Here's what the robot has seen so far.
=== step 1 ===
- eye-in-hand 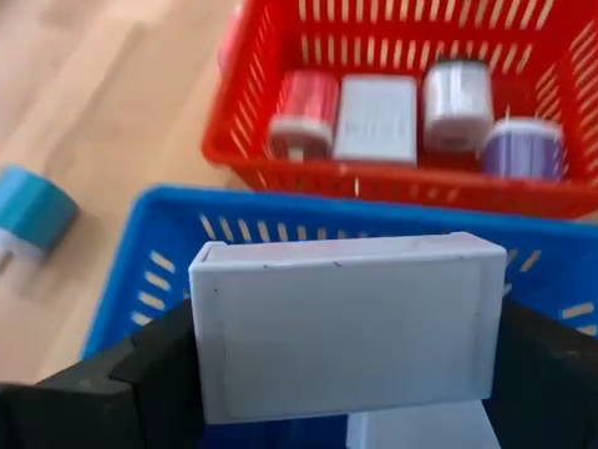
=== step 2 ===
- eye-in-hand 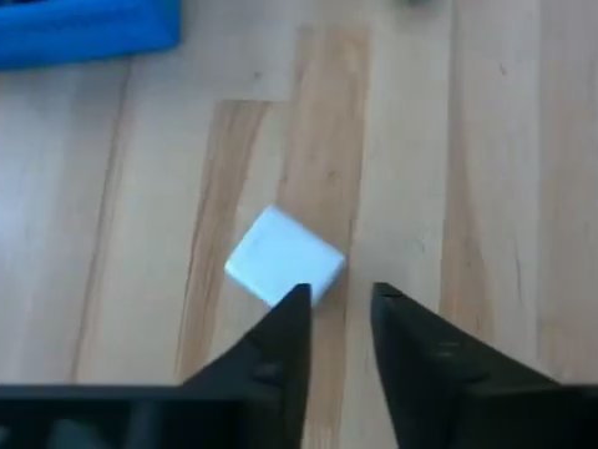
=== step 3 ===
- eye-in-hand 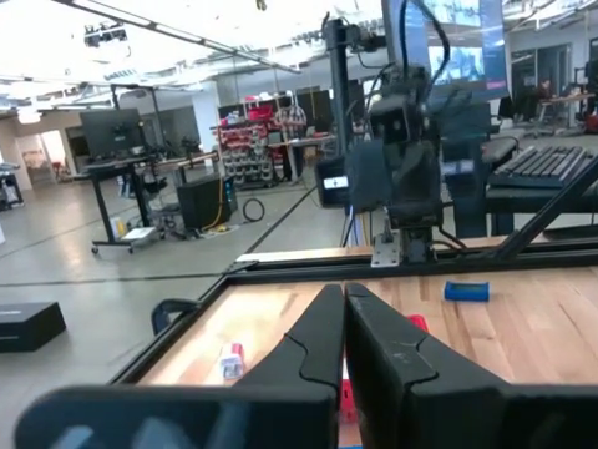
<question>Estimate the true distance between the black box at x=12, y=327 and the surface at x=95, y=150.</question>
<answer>Somewhere around 1662 mm.</answer>
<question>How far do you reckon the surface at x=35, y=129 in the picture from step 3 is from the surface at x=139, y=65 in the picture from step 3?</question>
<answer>Just about 1660 mm.</answer>
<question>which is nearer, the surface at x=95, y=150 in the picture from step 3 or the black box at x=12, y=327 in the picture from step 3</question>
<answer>The closer one is the black box at x=12, y=327 in the picture from step 3.</answer>
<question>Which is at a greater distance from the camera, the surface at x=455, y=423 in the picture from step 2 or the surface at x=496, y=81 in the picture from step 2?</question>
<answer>the surface at x=496, y=81 in the picture from step 2</answer>
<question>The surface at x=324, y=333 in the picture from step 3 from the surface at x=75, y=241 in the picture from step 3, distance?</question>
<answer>They're about 5424 mm apart.</answer>
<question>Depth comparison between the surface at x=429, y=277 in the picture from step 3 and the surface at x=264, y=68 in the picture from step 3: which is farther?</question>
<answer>The surface at x=264, y=68 in the picture from step 3 is the farther one.</answer>
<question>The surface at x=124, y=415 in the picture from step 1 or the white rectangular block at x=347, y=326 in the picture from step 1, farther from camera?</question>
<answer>The white rectangular block at x=347, y=326 in the picture from step 1, I'd say.</answer>
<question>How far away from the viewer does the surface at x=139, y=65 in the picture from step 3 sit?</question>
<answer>About 5083 mm.</answer>
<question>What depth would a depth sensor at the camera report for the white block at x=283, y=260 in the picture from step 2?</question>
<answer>Looks like 183 mm.</answer>
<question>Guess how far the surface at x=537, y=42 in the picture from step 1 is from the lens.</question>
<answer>About 191 mm.</answer>
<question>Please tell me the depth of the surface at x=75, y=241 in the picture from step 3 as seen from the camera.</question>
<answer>The surface at x=75, y=241 in the picture from step 3 sits about 4803 mm away.</answer>
